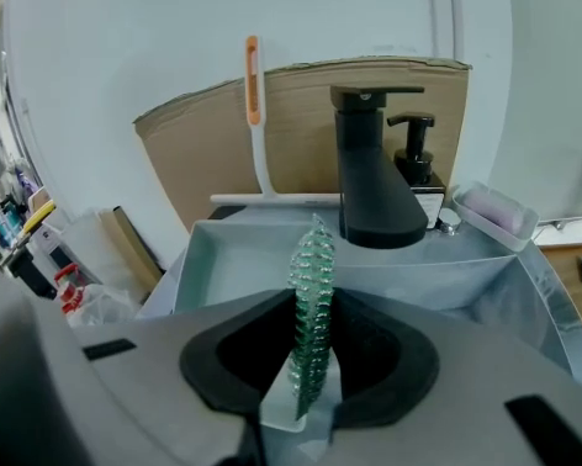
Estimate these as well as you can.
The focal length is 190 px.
The distance from the camera to the spot at x=395, y=96 comes out to 17 cm.
The distance from the camera to the spot at x=301, y=340 comes out to 10 cm.
The distance from the camera to the spot at x=173, y=126 comes out to 30 cm.
The distance from the camera to the spot at x=482, y=168 comes out to 20 cm.
The distance from the camera to the spot at x=250, y=313 comes out to 8 cm.
The distance from the camera to the spot at x=231, y=107 comes out to 25 cm.
The 3D distance between the spot at x=274, y=165 and the spot at x=482, y=168 comes to 35 cm.
